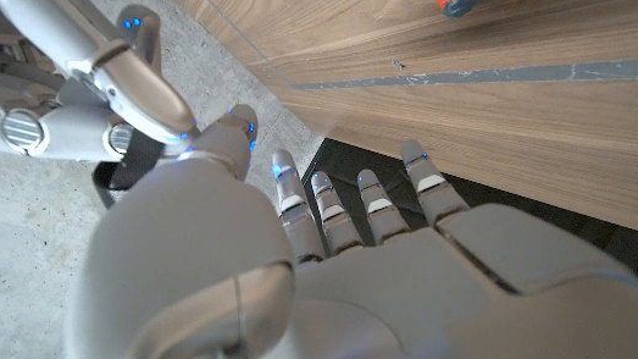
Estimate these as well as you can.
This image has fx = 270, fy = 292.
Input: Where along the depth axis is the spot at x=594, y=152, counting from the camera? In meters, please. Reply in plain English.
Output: The distance from the camera to the spot at x=594, y=152 is 0.297 m.
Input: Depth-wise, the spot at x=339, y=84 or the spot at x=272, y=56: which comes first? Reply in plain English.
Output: Depth-wise, of the spot at x=339, y=84 and the spot at x=272, y=56, the nearer is the spot at x=339, y=84.
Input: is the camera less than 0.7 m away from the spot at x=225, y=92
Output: no
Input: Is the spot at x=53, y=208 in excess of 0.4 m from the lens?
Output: yes
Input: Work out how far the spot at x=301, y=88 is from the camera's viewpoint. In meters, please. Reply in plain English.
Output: The distance from the camera to the spot at x=301, y=88 is 0.708 m.
